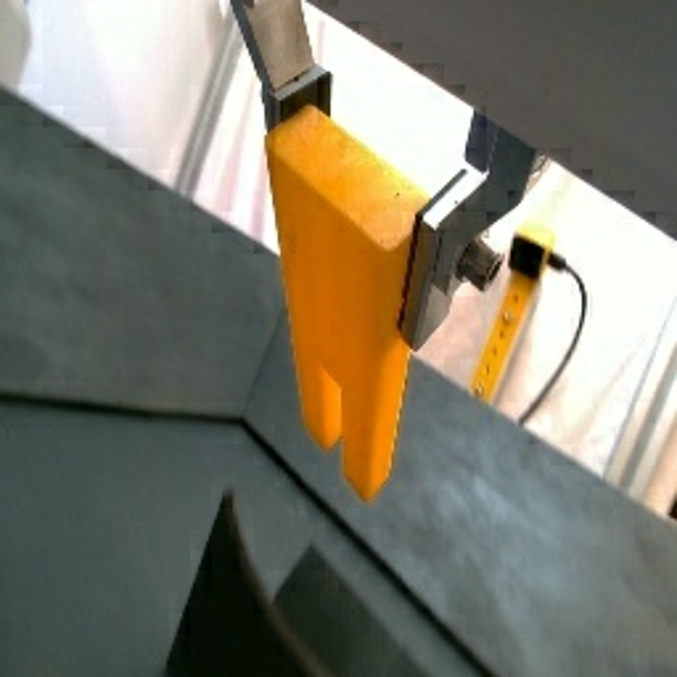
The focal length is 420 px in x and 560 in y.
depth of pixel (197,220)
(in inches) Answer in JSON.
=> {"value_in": 20}
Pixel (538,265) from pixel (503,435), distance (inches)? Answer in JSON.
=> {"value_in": 7}
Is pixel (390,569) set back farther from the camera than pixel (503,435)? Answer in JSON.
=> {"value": false}
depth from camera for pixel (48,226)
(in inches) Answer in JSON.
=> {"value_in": 14}
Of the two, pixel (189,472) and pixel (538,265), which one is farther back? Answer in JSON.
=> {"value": "pixel (538,265)"}
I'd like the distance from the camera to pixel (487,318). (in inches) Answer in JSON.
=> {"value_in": 23}
